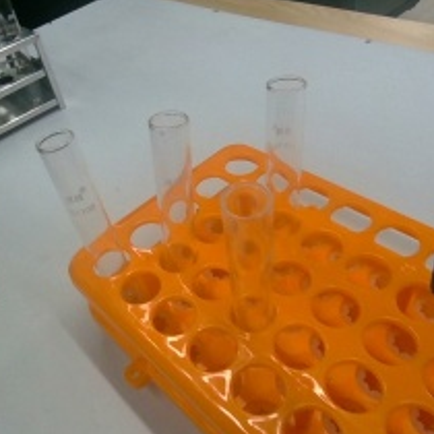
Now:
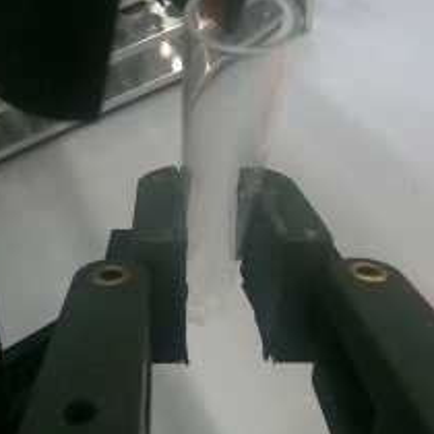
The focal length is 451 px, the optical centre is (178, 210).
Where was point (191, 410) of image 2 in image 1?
out of view
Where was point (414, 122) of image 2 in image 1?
[123, 150]
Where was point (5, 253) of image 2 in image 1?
out of view
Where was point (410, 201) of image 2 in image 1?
[114, 196]
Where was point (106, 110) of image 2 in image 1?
out of view
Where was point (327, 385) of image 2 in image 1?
on the gripper
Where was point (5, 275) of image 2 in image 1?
out of view
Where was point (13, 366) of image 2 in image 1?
on the gripper
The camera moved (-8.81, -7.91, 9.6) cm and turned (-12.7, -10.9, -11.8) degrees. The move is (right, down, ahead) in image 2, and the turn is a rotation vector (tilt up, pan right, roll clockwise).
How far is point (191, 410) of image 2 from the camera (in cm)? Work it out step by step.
In image 1: out of view, so can't triangulate
Depth ≈ 17.9 cm
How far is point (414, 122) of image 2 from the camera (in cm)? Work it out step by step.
In image 1: (123, 150)
Lens distortion: small
Without the rotation = (123, 150) rotated by (12.7, 10.9, 11.8) degrees = (233, 42)
Disparity in x = 233 - 414 = -181 px
Pixels from centre = 233 - 178 = 55 px
Depth = (focal length · move right - pixels from centre · move ahead) / disparity = (451 · (-8.81) - 55 · 9.6) / (-181) = (-3973.31 - 528) / (-181) = -4501.31 / (-181) = 24.9 cm
